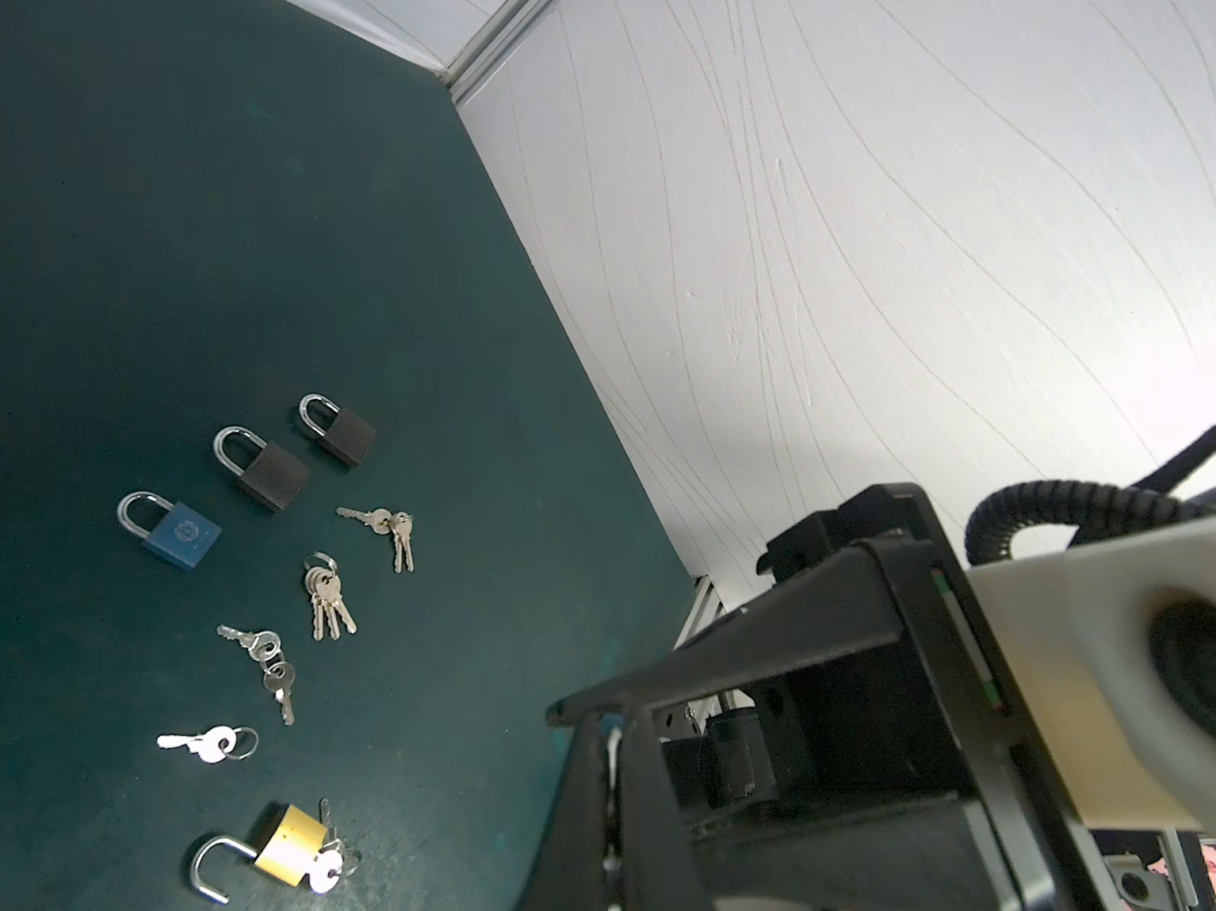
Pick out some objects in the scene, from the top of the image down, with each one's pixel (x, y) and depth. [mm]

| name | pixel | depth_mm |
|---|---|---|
| black padlock | [349, 438] | 363 |
| black padlock | [276, 475] | 314 |
| silver key | [401, 522] | 379 |
| blue padlock | [183, 537] | 266 |
| silver key | [261, 646] | 282 |
| silver key | [279, 677] | 283 |
| silver key | [213, 746] | 253 |
| gold padlock | [292, 852] | 255 |
| silver key | [325, 870] | 266 |

